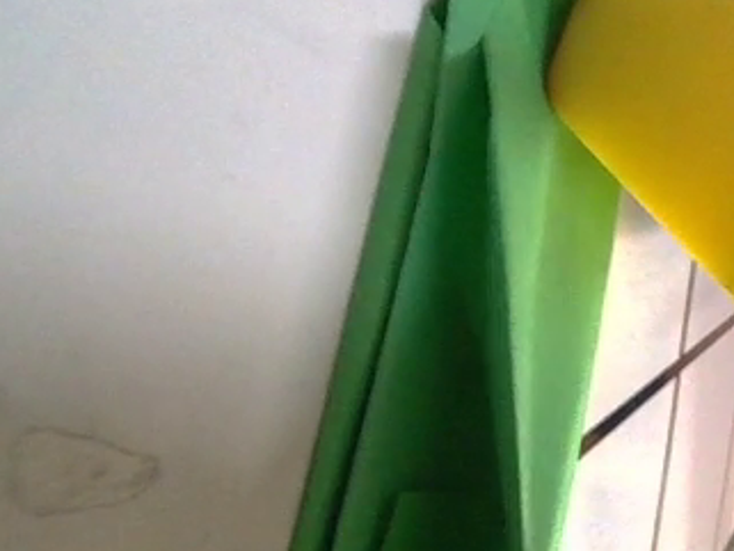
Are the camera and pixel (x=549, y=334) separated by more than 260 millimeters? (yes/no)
No

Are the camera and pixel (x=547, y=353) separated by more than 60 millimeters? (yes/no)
Yes

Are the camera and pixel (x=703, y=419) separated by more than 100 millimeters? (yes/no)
Yes

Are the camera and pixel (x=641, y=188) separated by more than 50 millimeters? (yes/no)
Yes

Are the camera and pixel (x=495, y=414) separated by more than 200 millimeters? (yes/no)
No

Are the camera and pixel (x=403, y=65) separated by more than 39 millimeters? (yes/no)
Yes

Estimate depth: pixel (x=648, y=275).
Roughly 161 millimeters

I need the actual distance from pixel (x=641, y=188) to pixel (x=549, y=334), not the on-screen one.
Roughly 21 millimeters

